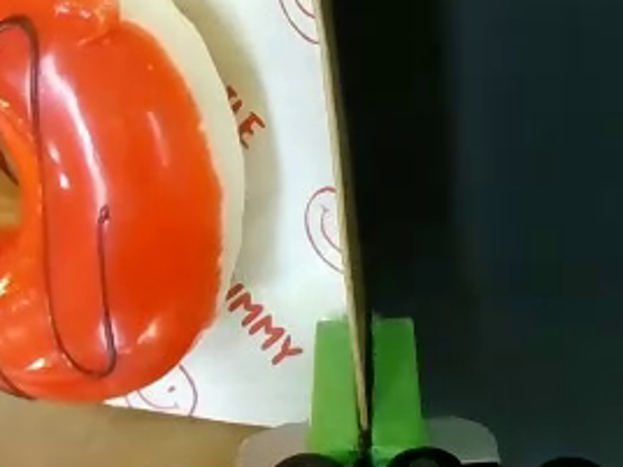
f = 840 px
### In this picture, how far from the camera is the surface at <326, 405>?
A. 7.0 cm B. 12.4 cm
B. 12.4 cm

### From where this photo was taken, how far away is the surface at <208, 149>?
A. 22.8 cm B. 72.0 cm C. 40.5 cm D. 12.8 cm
D. 12.8 cm

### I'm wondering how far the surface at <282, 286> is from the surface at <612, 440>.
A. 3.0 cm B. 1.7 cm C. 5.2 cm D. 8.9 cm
D. 8.9 cm

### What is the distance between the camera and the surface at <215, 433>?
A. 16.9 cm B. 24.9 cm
A. 16.9 cm

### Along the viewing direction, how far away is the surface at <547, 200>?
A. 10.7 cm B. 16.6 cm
B. 16.6 cm

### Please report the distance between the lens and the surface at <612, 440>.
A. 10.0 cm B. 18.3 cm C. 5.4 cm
B. 18.3 cm

